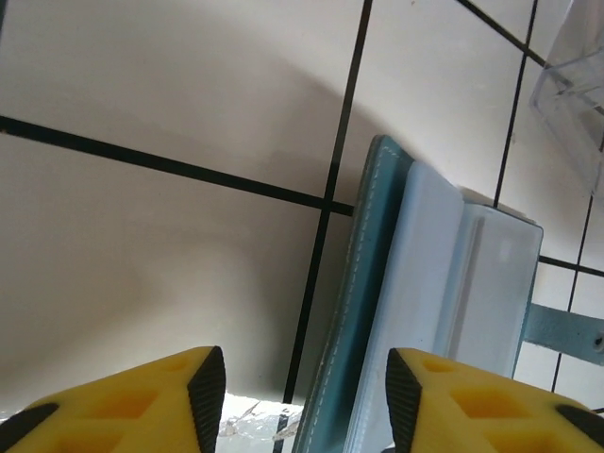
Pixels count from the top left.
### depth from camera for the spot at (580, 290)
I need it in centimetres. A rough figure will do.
24

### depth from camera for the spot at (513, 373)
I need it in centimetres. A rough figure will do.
20

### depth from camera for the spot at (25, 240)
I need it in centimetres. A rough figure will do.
9

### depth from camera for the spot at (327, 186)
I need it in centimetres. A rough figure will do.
13

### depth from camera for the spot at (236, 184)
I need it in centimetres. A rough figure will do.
12

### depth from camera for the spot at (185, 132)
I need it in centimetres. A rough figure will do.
11

